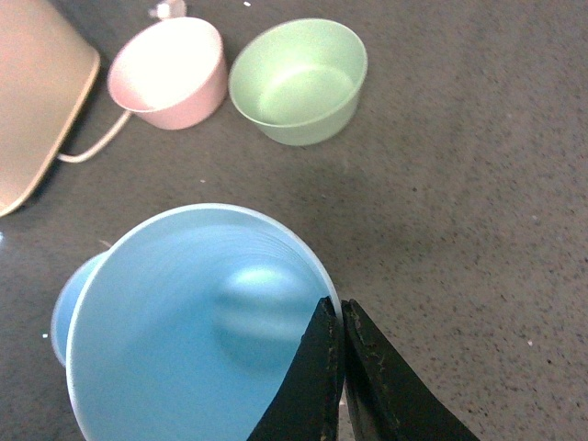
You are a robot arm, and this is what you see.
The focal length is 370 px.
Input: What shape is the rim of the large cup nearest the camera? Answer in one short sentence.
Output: The rim is round.
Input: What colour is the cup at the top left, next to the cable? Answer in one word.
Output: Pink
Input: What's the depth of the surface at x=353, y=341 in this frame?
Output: about 3.1 inches
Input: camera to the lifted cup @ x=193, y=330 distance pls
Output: about 6.1 inches
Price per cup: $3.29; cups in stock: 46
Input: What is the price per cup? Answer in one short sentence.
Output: The price per cup is $3.29.
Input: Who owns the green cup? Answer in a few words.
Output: Can't tell from the photo.
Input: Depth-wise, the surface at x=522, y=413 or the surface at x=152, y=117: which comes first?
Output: the surface at x=522, y=413
